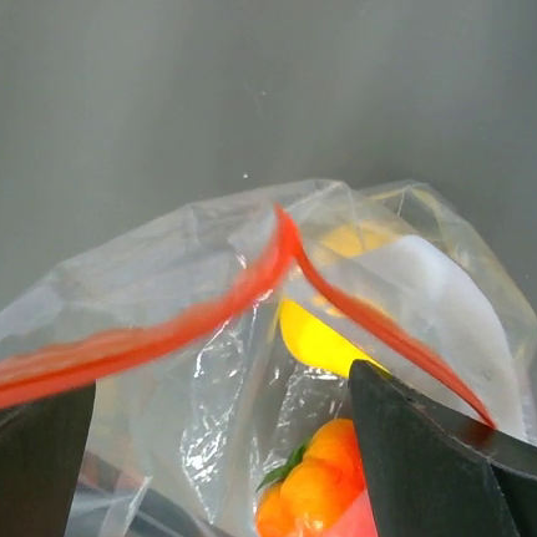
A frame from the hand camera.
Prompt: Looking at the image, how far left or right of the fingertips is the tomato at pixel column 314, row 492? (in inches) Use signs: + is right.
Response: +1.8

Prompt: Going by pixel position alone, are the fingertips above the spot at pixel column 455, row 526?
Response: yes

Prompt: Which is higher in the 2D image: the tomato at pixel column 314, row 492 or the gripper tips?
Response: the gripper tips

